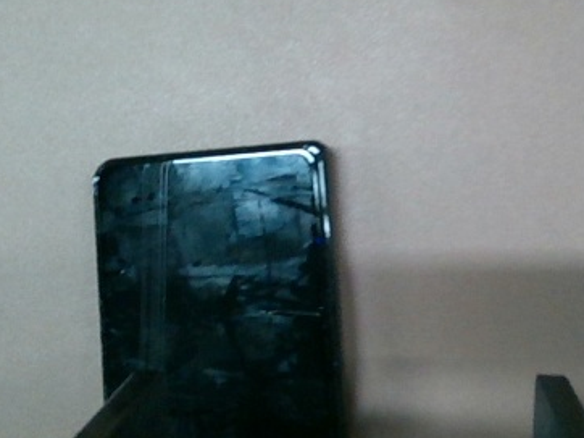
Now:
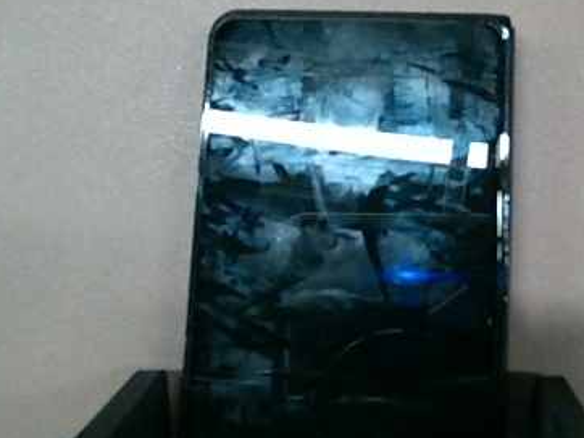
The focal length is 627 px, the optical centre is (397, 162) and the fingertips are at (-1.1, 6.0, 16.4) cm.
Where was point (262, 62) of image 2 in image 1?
[134, 200]
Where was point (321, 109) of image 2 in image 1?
[183, 232]
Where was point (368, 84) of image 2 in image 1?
[215, 209]
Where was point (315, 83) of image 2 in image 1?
[176, 212]
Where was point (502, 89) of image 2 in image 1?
[317, 201]
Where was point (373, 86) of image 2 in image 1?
[219, 210]
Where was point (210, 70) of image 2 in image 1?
[97, 210]
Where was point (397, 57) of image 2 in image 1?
[235, 185]
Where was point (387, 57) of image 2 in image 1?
[228, 186]
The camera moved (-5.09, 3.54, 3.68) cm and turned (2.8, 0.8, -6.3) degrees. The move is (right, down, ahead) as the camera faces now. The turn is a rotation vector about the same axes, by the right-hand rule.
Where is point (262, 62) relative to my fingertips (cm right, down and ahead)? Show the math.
In image 1: (134, 200)
Lens distortion: small
Without the rotation = (134, 200) rotated by (-2.8, -0.8, 6.3) degrees = (119, 201)
Shift in x = 119 - 262 = -143 px
Pixels from centre = 119 - 397 = -278 px
Depth = (focal length * move right - pixels from centre * move ahead) / shift = (627 * (-5.09) - (-278) * 3.68) / (-143) = (-3191.43 - (-1023.04)) / (-143) = -2168.39 / (-143) = 15.2 cm
Right of the camera = (x - centre x) * depth / focal length = (262 - 397) * 15.2 / 627 = -3.3 cm
Down from the camera = (y - centre y) * depth / focal length = (62 - 162) * 15.2 / 627 = -2.4 cm
From the fingertips = (right, down, depth) - fingertips = (-3.3, -2.4, 15.2) - (-1.1, 6.0, 16.4) = (-2.2, -8.4, -1.2) cm
Between the fingers? no
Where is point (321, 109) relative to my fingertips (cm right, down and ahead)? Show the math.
In image 1: (183, 232)
Lens distortion: small
Without the rotation = (183, 232) rotated by (-2.8, -0.8, 6.3) degrees = (164, 239)
Shift in x = 164 - 321 = -157 px
Pixels from centre = 164 - 397 = -233 px
Depth = (focal length * move right - pixels from centre * move ahead) / shift = (627 * (-5.09) - (-233) * 3.68) / (-157) = (-3191.43 - (-857.44)) / (-157) = -2333.99 / (-157) = 14.9 cm
Right of the camera = (x - centre x) * depth / focal length = (321 - 397) * 14.9 / 627 = -1.8 cm
Down from the camera = (y - centre y) * depth / focal length = (109 - 162) * 14.9 / 627 = -1.3 cm
From the fingertips = (right, down, depth) - fingertips = (-1.8, -1.3, 14.9) - (-1.1, 6.0, 16.4) = (-0.7, -7.3, -1.5) cm
Between the fingers? no
